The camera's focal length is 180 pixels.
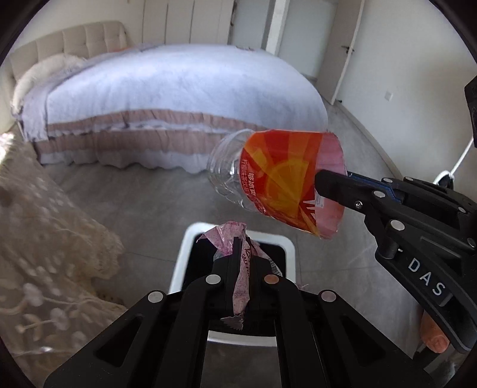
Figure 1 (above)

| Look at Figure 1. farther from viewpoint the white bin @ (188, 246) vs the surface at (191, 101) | The surface at (191, 101) |
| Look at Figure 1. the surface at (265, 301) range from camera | 7.0 cm |
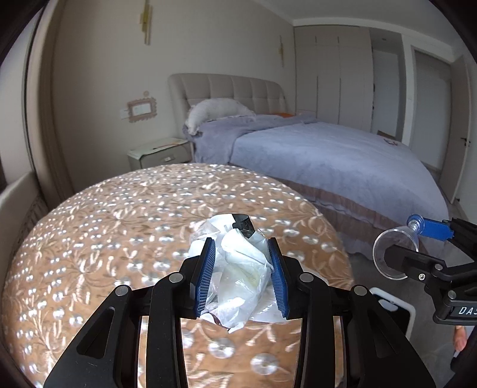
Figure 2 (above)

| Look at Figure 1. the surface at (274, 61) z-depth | 79.3 cm |
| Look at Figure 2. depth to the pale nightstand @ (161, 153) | 125.6 cm |
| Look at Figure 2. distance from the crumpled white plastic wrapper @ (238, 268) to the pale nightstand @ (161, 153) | 135.0 cm |
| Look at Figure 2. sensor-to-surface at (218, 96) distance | 171.4 cm |
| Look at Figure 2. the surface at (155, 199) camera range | 39.5 cm |
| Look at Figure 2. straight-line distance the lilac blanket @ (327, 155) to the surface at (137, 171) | 86.1 cm |
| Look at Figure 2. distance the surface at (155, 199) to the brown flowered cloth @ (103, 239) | 15.6 cm |
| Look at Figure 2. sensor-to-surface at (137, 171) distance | 57.3 cm |
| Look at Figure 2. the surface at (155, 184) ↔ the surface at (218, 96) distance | 162.2 cm |
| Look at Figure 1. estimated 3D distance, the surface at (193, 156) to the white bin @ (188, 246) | 51.5 cm |
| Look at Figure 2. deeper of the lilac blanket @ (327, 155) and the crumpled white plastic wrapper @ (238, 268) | The lilac blanket |
